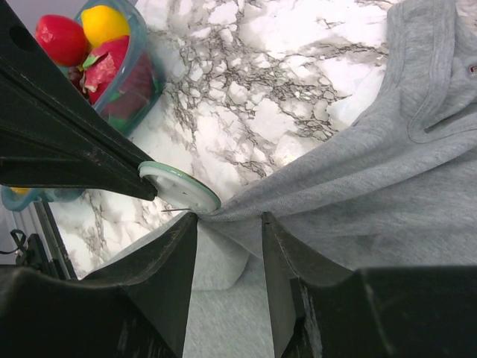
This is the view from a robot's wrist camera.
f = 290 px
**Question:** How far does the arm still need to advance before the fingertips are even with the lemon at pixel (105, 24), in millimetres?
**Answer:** about 376 mm

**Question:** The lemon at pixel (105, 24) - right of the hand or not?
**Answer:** no

